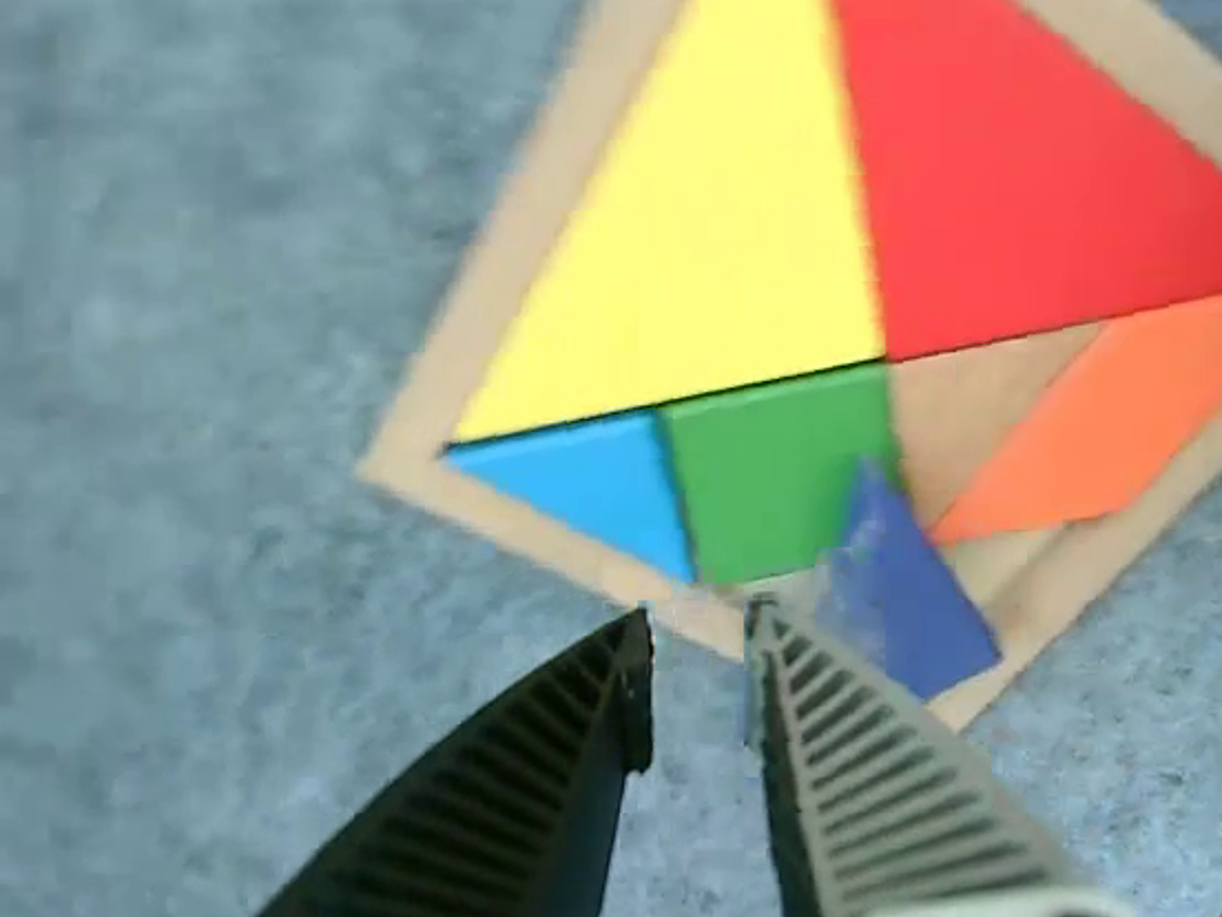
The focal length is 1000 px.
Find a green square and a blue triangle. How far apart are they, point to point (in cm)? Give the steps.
Green square: pixel (769, 455), depth ≈ 16.1 cm
Blue triangle: pixel (592, 472), depth ≈ 16.2 cm
Offset in the image plane ≈ 2.9 cm
Depth offset = 16.2 − 16.1 = 0.1 cm
Total distance = √(offset in the image plane² + depth offset²) = √(2.9² + 0.1²) = 2.9 cm
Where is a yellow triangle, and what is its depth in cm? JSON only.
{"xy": [711, 260], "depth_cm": 14.5}
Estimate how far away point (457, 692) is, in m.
0.195
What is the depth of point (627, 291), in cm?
14.7
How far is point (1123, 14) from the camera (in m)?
0.132
